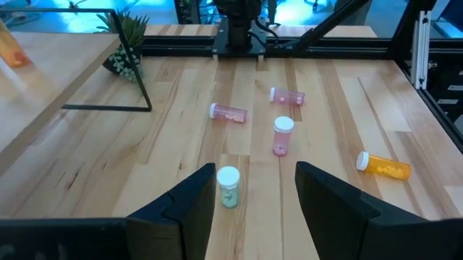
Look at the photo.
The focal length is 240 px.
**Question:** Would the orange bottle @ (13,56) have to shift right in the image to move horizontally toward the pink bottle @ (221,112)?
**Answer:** yes

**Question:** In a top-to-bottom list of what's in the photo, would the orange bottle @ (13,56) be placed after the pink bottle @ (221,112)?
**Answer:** no

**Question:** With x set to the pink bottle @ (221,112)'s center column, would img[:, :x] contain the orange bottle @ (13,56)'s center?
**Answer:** yes

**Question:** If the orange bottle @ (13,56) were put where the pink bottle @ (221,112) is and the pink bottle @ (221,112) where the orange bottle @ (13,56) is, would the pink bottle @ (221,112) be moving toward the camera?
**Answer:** yes

